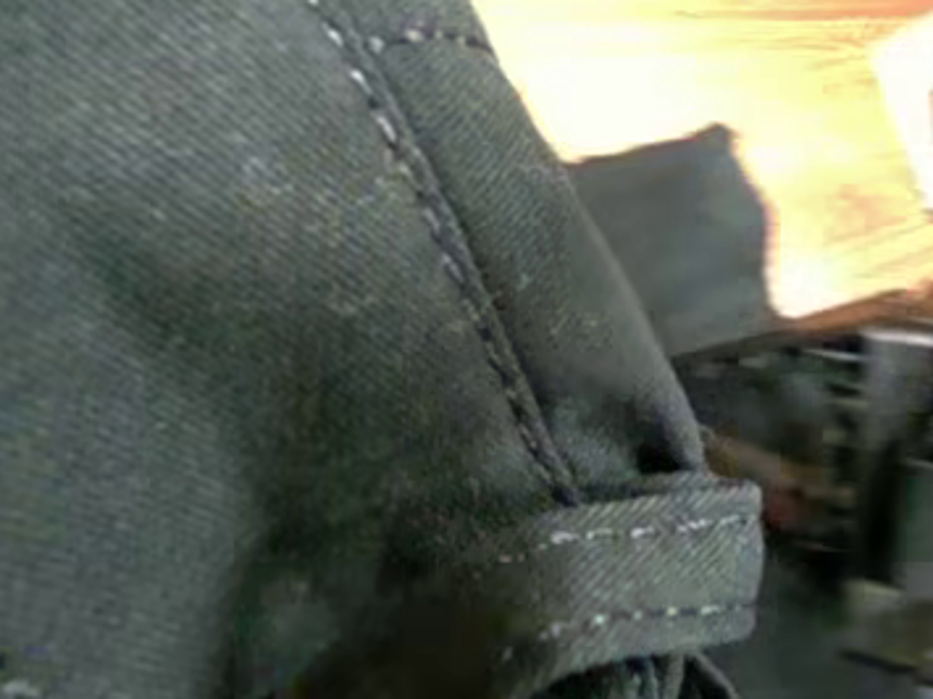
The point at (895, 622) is 7 cm above the work surface.
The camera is 20 cm above the work surface.
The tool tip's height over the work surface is 11 cm.
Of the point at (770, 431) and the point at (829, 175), the point at (770, 431) is higher.
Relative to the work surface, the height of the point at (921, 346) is 9 cm.
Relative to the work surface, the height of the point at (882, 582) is 7 cm.
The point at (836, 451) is 6 cm above the work surface.
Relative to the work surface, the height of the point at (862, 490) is 7 cm.
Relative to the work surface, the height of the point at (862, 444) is 7 cm.
